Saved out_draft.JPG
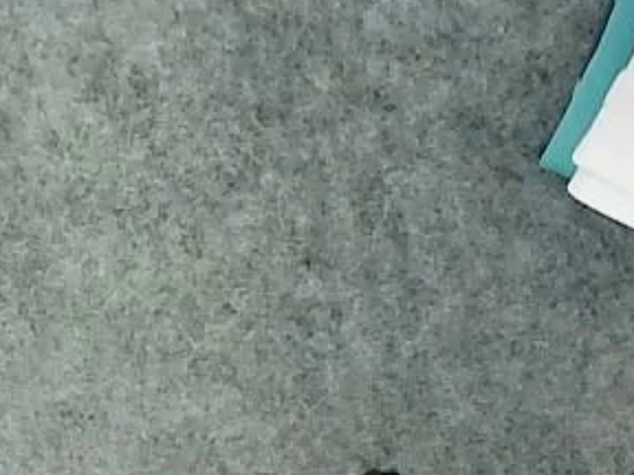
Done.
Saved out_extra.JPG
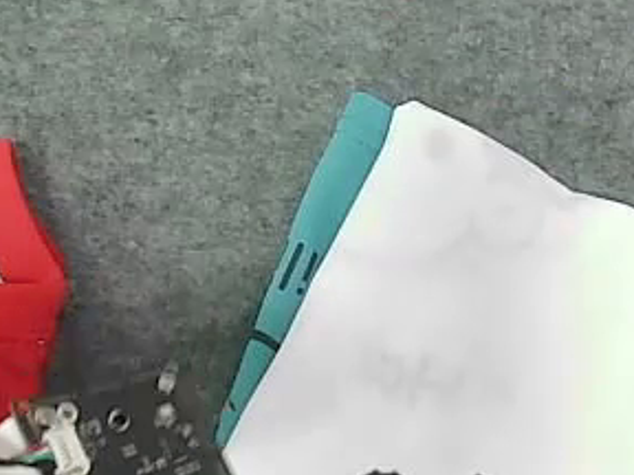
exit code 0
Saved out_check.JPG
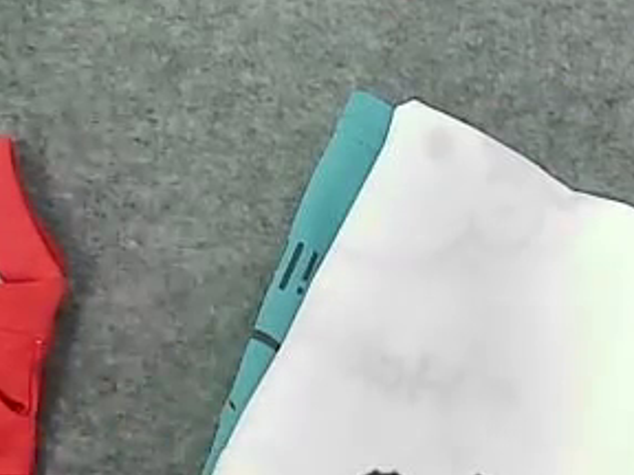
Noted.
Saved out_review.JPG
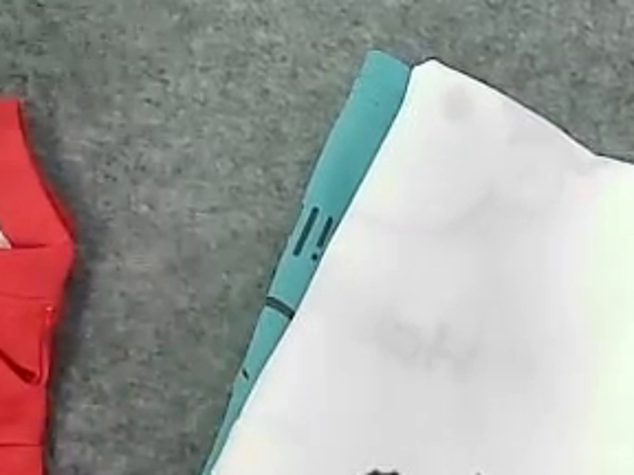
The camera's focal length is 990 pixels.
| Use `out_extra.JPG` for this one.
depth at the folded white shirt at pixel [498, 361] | 0.323 metres |
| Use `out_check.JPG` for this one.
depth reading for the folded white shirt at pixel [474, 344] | 0.333 metres |
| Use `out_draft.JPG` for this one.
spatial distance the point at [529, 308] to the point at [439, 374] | 0.026 metres |
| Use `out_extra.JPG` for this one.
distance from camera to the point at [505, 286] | 0.332 metres |
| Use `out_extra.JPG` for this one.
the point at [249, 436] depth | 0.306 metres |
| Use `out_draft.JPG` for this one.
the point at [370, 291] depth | 0.226 metres |
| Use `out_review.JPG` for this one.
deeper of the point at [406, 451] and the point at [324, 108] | the point at [324, 108] |
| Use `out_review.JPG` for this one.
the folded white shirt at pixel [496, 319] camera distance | 0.324 metres |
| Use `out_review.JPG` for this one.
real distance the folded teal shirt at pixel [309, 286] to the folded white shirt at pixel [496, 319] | 0.062 metres |
